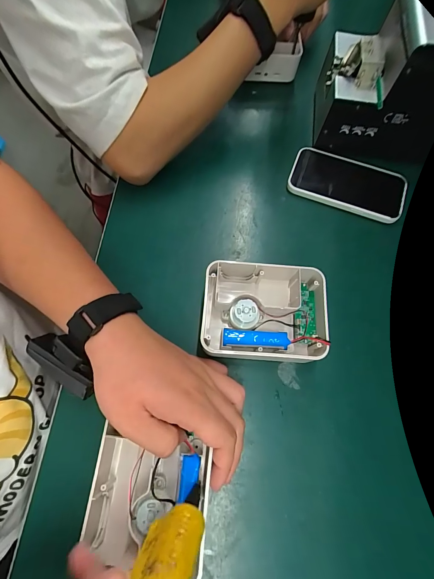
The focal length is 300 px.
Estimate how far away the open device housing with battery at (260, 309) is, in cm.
32.5
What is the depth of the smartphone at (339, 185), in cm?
39.7
